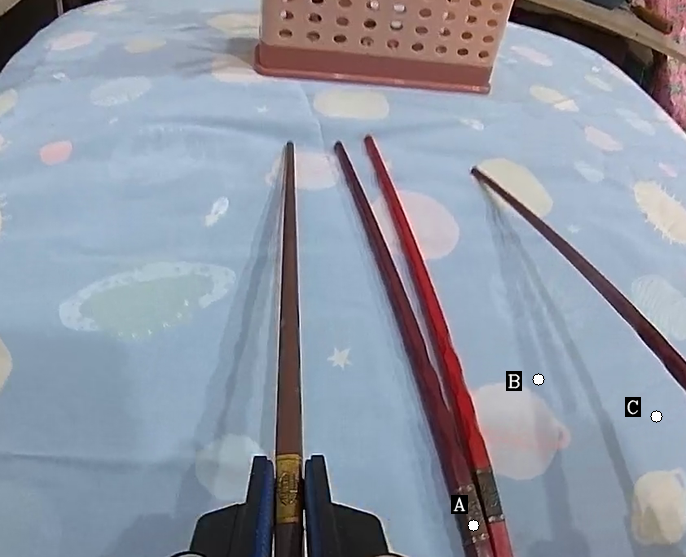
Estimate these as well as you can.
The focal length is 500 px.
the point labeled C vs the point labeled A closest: The point labeled A
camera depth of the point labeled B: 20.1 cm
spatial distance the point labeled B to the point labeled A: 7.5 cm
